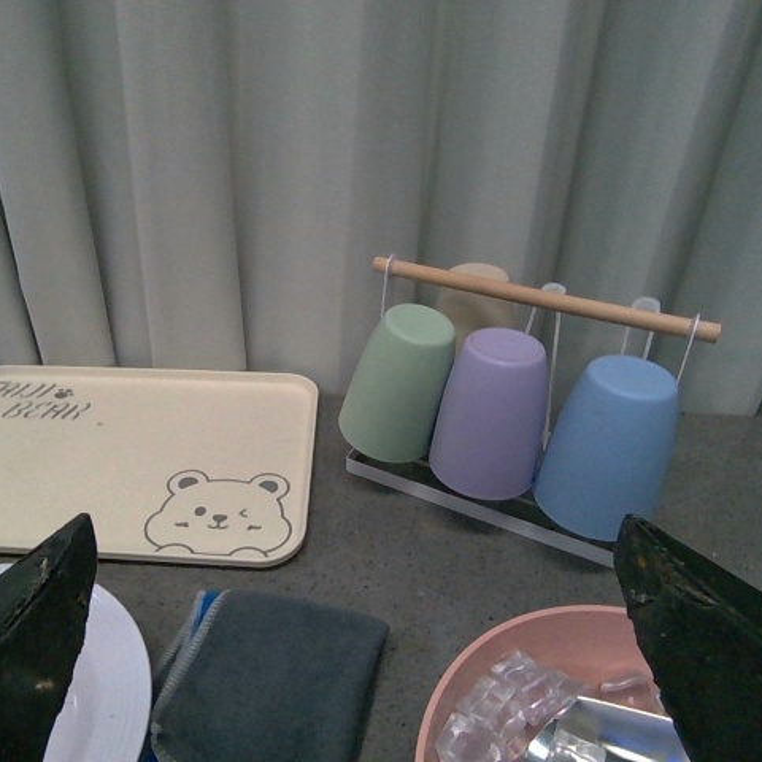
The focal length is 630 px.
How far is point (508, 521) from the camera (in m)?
0.494
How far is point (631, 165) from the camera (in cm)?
56.0
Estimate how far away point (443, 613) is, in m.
0.430
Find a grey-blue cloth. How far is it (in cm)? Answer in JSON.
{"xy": [267, 678], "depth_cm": 37.0}
